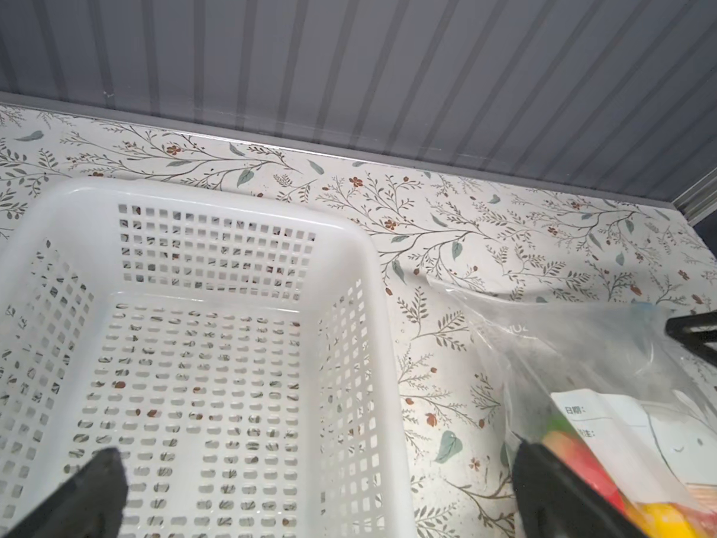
Determine whether the white perforated basket located at (183,193) is within 20 in of the end-effector fingertips. (Y/N)
Y

